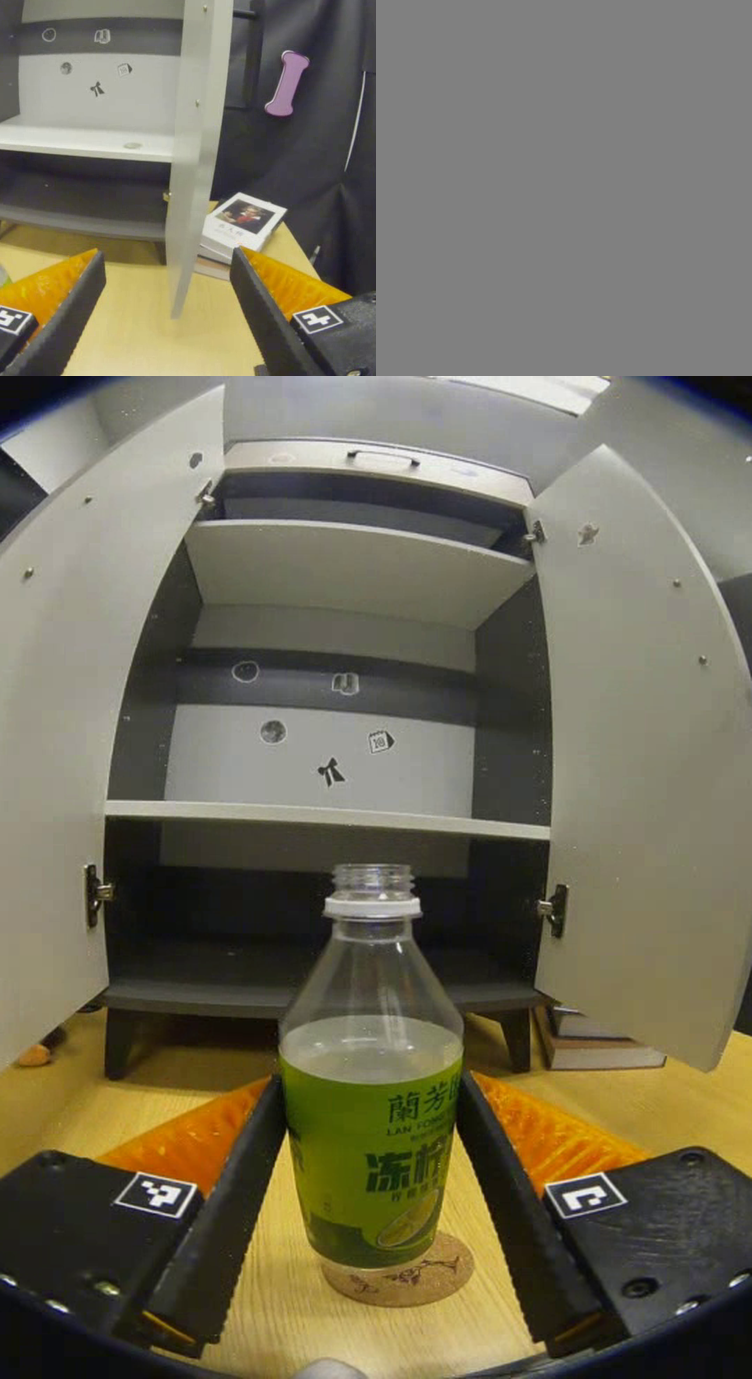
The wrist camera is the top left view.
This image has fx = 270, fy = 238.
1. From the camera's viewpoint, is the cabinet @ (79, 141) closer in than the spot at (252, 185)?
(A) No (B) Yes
B
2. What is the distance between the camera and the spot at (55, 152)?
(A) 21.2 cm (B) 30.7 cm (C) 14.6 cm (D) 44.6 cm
D
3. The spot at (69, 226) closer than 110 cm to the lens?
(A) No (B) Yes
B
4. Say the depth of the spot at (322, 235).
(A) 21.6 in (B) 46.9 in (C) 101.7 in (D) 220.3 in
B
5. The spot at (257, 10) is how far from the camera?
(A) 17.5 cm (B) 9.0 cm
A
